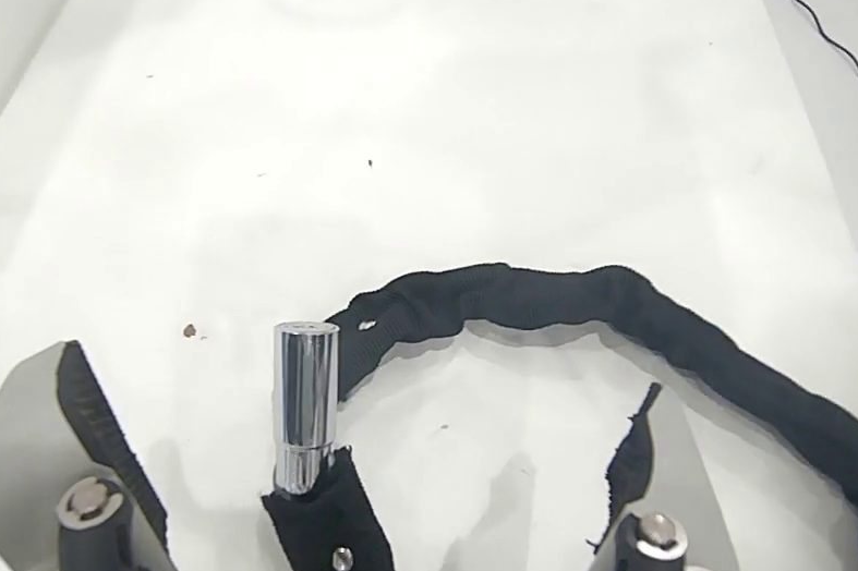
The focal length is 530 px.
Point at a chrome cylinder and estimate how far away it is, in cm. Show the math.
Location: (307, 345)
Edge pixels: (303, 493), (306, 322)
Span in pixels = √((306 − 303)² + (493 − 322)²) = 171 px
Real span ≈ 5.1 cm
Depth = focal length × real span / span in pixels = 530 × 5.1 / 171 = 15.8 cm
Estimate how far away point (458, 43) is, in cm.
25.9
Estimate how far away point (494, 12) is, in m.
0.271
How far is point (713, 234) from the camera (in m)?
0.227
